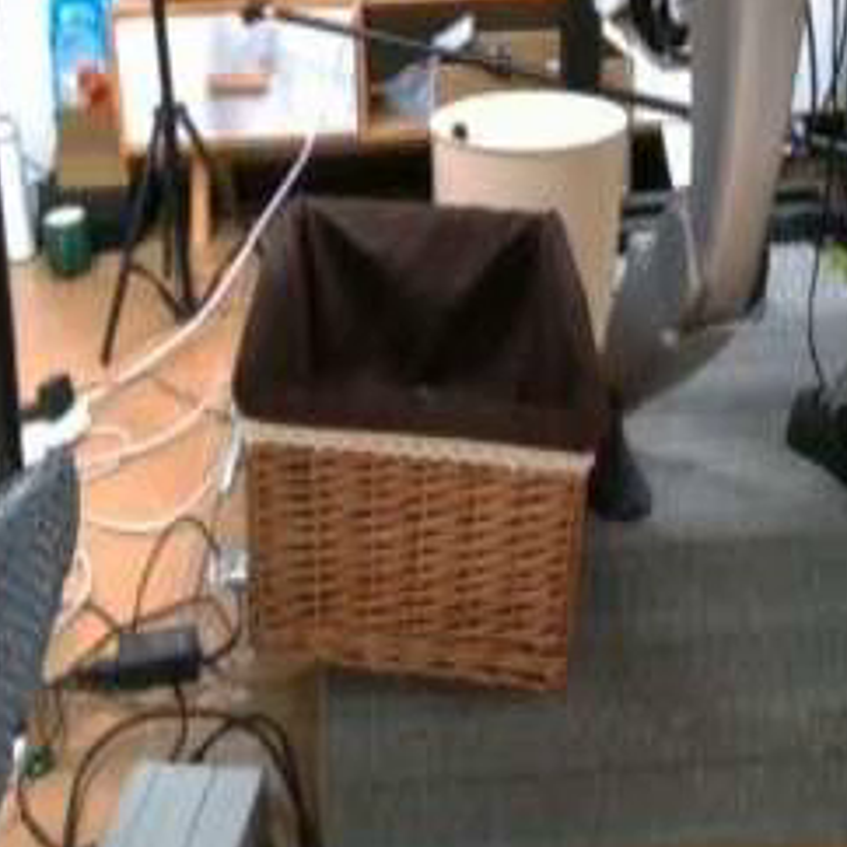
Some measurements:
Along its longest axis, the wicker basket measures 29.2 cm.
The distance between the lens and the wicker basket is 99.3 cm.
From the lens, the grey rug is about 105.5 cm away.
